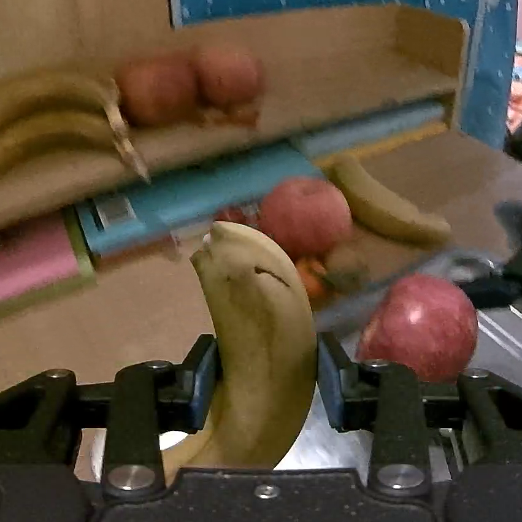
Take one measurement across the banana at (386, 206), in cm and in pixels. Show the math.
True size ≈ 3.6 cm
Edges: (371, 229), (396, 193)
Apparent size = √((396 − 371)² + (229 − 193)²) = 44 px
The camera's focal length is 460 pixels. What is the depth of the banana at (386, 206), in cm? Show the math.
Depth = focal length × true size ÷ apparent size = 460 × 3.6 ÷ 44 = 37.6 cm
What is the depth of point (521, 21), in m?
2.179
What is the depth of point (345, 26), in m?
0.492
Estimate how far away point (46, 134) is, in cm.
33.6
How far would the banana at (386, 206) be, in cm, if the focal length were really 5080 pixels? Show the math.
Depth = focal length × true size ÷ apparent size = 5080 × 3.6 ÷ 44 = 415.6 cm
